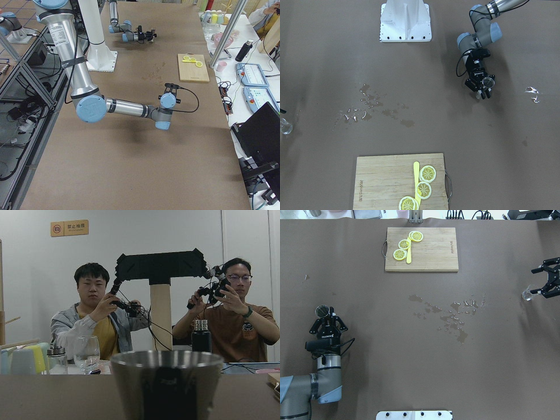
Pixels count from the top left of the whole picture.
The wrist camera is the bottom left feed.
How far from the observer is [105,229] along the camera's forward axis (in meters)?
2.631

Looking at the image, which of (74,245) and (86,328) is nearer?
(86,328)

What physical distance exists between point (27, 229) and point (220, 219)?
6.382 feet

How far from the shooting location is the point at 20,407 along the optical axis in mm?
456

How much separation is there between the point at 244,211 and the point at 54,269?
1.925 metres

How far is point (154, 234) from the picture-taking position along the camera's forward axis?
2570 mm

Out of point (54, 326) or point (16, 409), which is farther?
point (54, 326)

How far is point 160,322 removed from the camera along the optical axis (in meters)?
1.257

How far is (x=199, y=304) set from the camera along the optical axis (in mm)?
1407

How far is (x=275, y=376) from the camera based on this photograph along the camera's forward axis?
535 millimetres

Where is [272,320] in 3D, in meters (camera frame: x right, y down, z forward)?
(0.746, 0.029, 1.491)

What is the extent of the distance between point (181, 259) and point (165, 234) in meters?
1.416

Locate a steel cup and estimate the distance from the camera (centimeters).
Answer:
[166,394], 20.5 centimeters

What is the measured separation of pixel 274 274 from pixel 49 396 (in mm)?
2421

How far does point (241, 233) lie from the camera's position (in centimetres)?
245.4

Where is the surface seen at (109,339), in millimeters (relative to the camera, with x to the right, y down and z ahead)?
(-178, 146, 1585)

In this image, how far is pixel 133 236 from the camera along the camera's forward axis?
2594mm
